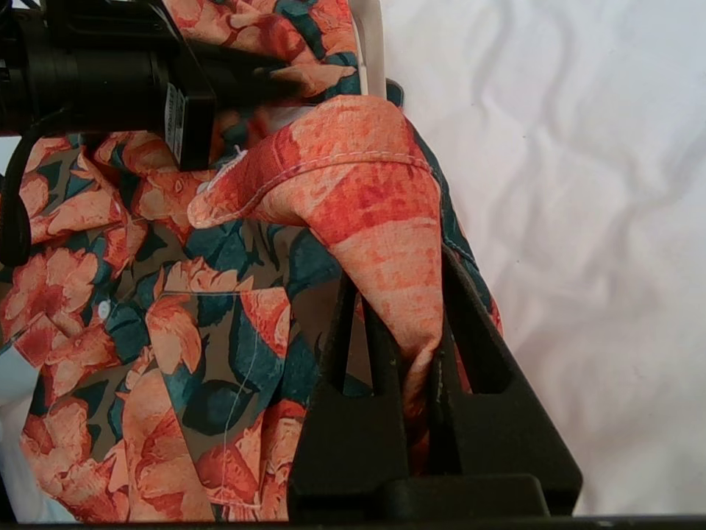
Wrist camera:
Q: How far away from the viewer does the shirt near (183, 332) sit? Answer in a sentence.
A: Its depth is about 24.6 cm.
Q: Which one is less deep in the scene, the point at (515, 263) or the point at (698, 411)? Answer in a sentence.
A: The closer one is the point at (698, 411).
Q: Please report the distance between the lens and the point at (611, 350). Tell me briefly.
A: Estimated at 21.6 cm.
Q: How far from the camera would you say the point at (265, 344) is? Tell me briefly.
A: Close to 21.7 cm.
Q: Tell me if the point at (254, 457) is nearer to the camera than 8 cm. Write 1 for yes and 0 for no.
A: 0
Q: Depth estimate for the point at (31, 21), please. Answer in a sentence.
A: The camera is 22.4 cm from the point at (31, 21).
Q: depth from camera for the point at (529, 230)
Tell me briefly.
A: Somewhere near 24.7 cm.
Q: Let me check the distance from the shirt near (183, 332) to the point at (265, 344). Tell me briefly.
A: Roughly 5.6 cm in a straight line.
